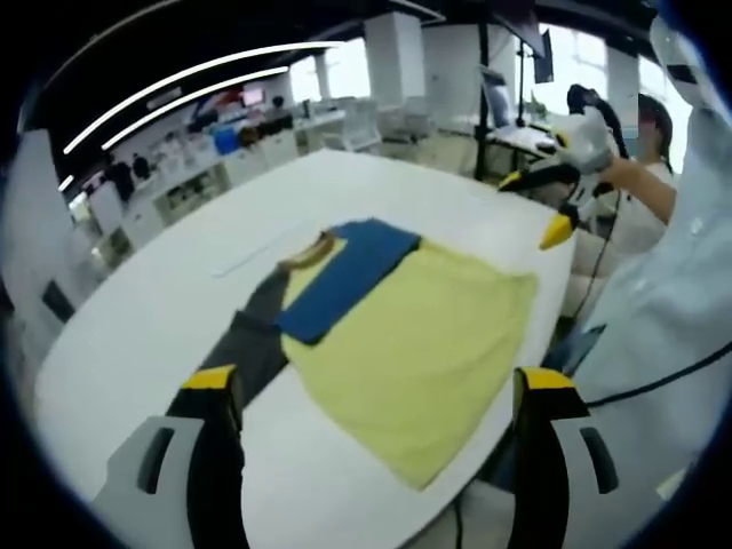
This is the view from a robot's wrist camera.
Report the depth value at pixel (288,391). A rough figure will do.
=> 27 centimetres
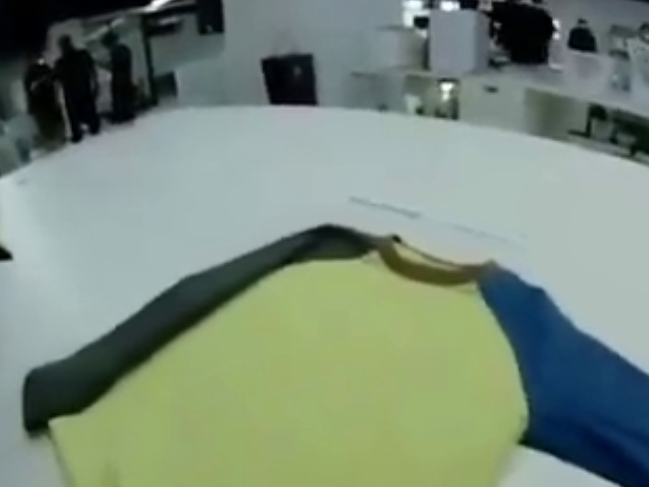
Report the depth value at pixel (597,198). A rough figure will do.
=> 63 centimetres
